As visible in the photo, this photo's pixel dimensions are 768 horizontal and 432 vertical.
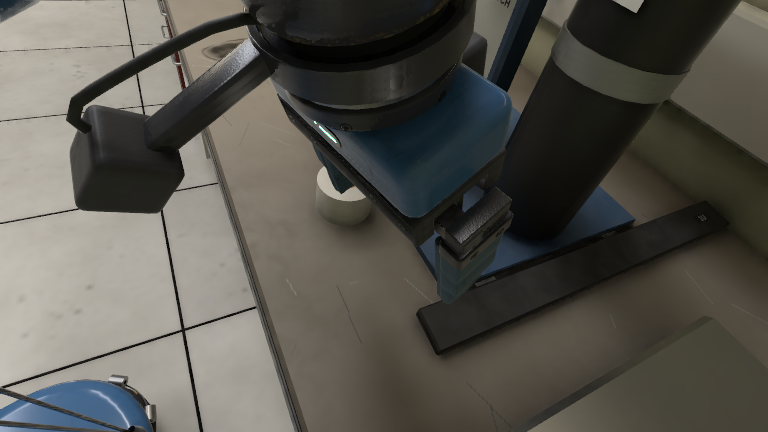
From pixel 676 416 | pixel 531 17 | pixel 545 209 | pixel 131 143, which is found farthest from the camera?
pixel 545 209

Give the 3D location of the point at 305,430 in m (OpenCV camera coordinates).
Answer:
(-0.060, 0.164, 0.304)

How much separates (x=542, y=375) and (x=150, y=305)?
1232mm

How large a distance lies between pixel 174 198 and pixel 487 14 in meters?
1.458

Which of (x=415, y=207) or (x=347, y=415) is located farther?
(x=347, y=415)

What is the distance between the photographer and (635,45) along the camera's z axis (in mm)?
290

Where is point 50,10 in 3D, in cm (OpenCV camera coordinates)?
(-192.0, -118.3, 228.6)

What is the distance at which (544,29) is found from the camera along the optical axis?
74.7cm

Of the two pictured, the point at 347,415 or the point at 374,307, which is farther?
the point at 374,307

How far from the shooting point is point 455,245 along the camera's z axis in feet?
0.500

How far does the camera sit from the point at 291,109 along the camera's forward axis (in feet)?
0.584

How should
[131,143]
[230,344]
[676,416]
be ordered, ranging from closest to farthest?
[131,143]
[676,416]
[230,344]

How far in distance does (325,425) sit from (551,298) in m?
0.252

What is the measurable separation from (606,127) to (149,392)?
4.034 feet

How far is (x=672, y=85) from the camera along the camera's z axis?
313mm

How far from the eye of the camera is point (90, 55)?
2.056 metres

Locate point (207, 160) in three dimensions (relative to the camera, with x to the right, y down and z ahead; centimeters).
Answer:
(-75.0, -23.6, 168.8)

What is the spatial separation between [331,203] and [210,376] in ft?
3.104

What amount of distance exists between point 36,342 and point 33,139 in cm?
94.3

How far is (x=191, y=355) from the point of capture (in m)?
1.150

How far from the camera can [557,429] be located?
28.5 centimetres

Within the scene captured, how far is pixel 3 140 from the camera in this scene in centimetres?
157.6

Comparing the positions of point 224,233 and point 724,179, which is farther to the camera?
point 224,233
